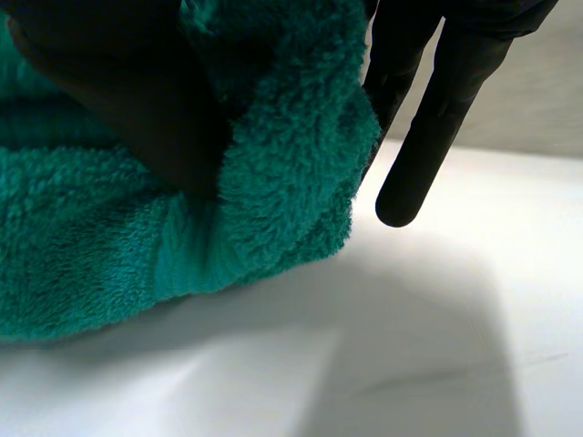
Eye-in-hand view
Between the spot at (515, 66) and the spot at (543, 269), the one closer to the camera is the spot at (543, 269).
The depth of the spot at (569, 94) exceeds that of the spot at (497, 355) by 33.9 cm.
The camera depth at the spot at (546, 24) is 46.2 cm.
From where the picture was taken, the spot at (439, 212) is about 27.0 cm away.
By my estimate, the spot at (565, 421) is 11.1 cm from the camera.
